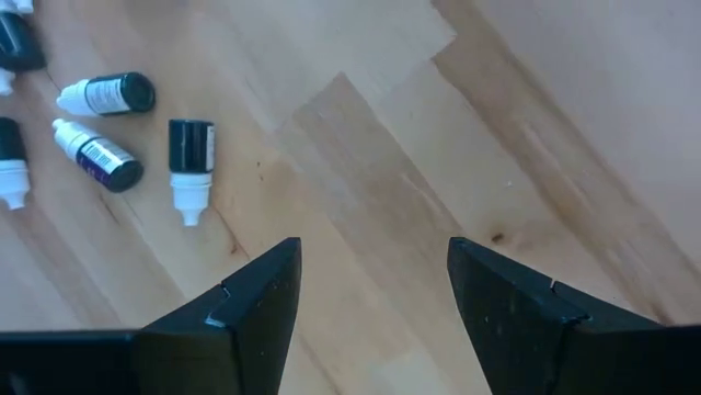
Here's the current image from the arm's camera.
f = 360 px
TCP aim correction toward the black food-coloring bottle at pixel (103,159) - left 12.4 centimetres and up 1.4 centimetres
